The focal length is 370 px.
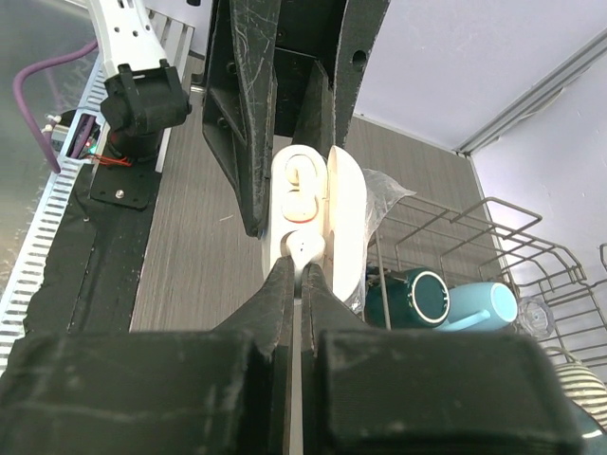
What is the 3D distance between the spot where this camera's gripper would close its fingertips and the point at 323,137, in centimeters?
6.0

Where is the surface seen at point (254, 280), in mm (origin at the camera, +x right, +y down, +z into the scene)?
(-71, 75, 522)

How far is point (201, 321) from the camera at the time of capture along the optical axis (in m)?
0.465

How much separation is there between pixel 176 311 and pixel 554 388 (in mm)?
471

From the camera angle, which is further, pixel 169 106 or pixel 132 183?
pixel 132 183

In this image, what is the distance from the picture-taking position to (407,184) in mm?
769

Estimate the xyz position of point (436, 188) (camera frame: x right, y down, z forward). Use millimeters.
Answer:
(288, -85, 810)

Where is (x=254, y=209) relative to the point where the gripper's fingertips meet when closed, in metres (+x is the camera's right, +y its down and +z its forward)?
(-0.018, -0.025, 0.004)

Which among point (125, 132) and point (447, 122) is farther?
point (447, 122)

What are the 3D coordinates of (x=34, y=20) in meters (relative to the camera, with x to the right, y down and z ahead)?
(-0.404, -0.309, 0.550)

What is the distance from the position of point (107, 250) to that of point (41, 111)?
0.219 m

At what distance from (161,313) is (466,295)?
1.410 feet

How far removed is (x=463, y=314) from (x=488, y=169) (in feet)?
1.719

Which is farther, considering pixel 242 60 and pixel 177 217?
pixel 177 217

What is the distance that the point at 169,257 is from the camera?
483mm

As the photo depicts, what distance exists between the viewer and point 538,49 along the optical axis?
0.739 m

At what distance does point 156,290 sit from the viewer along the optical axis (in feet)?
1.501

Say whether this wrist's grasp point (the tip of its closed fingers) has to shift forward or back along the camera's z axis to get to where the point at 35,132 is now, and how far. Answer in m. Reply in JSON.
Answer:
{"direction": "forward", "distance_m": 0.195}

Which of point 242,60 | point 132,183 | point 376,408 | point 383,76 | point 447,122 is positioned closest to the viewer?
point 376,408

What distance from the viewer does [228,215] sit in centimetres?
55.0

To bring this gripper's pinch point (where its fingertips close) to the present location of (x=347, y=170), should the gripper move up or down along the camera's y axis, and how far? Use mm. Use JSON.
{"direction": "up", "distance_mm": 40}

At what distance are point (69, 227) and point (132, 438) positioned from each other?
495mm

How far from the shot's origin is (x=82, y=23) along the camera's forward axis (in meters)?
0.585

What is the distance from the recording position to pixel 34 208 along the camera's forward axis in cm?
43.7

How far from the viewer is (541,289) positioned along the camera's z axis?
0.736 m

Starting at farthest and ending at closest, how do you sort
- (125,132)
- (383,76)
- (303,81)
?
(383,76) → (125,132) → (303,81)

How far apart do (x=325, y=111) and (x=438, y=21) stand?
2.186 feet
